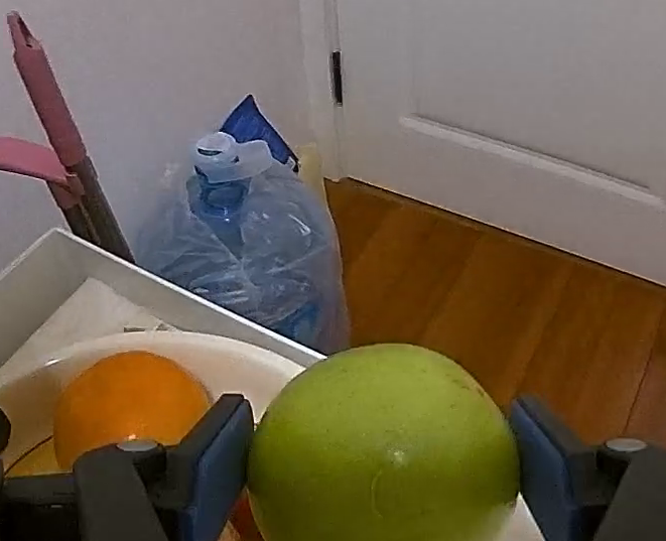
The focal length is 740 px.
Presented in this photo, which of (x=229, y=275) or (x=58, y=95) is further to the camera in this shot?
(x=229, y=275)

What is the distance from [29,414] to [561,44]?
1.01m

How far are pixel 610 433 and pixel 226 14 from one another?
0.90 metres

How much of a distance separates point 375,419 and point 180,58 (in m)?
1.04

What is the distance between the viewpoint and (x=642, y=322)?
126.0 cm

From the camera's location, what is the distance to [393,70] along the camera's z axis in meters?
1.29

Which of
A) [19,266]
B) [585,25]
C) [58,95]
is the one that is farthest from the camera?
[585,25]

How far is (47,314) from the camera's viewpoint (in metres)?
0.34

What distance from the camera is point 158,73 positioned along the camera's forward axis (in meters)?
1.04

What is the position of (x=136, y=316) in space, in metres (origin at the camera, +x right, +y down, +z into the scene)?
(-0.089, 0.021, 0.332)

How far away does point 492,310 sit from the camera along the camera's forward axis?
1.31 metres

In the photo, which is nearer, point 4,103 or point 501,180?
point 4,103

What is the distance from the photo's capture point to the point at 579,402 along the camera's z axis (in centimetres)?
116.9

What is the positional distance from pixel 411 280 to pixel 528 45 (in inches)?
18.74

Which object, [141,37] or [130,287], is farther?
[141,37]

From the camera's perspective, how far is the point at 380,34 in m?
1.26

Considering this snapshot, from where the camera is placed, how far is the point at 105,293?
34.1 cm

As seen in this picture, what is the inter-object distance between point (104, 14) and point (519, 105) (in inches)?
26.71

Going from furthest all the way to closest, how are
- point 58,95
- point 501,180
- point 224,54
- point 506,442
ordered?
point 501,180
point 224,54
point 58,95
point 506,442

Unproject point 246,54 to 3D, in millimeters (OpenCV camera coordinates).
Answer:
(-146, -356, 1209)

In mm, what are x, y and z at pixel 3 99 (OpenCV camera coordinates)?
(-393, -198, 817)

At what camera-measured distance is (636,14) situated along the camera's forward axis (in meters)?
0.98

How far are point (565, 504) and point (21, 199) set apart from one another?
91.6cm
